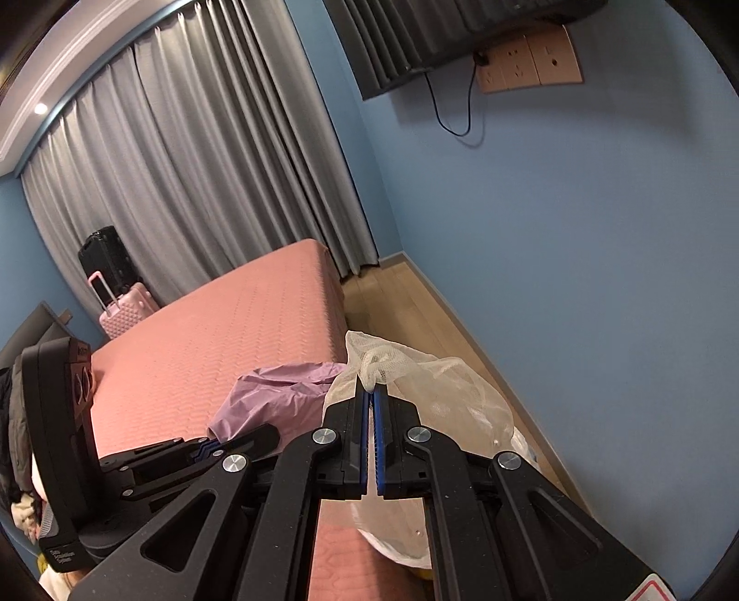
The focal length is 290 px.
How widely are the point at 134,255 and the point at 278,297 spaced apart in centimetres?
142.2

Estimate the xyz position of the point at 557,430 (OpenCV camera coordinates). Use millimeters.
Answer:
(509, 322, 596)

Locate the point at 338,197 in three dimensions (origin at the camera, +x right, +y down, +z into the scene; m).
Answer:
(-0.164, -0.646, 1.549)

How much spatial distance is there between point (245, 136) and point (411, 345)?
4.486 ft

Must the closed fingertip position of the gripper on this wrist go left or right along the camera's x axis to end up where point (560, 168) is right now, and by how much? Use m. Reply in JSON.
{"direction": "right", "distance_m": 0.291}

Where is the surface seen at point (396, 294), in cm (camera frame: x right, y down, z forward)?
(16.0, -8.6, 154.7)

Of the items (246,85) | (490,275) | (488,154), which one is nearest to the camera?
(488,154)

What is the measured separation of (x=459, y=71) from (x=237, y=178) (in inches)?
51.44

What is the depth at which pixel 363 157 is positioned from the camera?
4.633ft

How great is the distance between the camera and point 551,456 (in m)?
0.627

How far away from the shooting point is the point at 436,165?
0.756 m

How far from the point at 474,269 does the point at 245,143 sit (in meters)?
1.301

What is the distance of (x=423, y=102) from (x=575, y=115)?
0.500m

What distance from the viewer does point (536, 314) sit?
1.865ft

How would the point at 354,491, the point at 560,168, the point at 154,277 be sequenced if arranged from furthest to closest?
the point at 154,277, the point at 560,168, the point at 354,491

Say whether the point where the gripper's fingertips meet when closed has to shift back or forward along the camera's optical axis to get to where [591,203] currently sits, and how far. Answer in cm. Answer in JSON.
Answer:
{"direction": "forward", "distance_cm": 16.2}

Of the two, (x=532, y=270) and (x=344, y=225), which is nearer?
(x=532, y=270)

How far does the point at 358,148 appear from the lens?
54.34 inches

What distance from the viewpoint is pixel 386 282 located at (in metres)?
1.665

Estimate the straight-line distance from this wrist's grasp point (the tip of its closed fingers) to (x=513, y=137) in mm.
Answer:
496

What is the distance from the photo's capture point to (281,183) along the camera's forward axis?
1404mm

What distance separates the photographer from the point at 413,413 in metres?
0.097

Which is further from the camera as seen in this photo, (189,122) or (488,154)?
(189,122)

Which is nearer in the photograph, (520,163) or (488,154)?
(520,163)

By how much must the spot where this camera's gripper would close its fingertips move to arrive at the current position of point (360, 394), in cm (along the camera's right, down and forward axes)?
(-0.4, -0.4, -2.2)

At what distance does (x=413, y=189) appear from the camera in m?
1.065

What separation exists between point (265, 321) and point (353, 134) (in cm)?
114.4
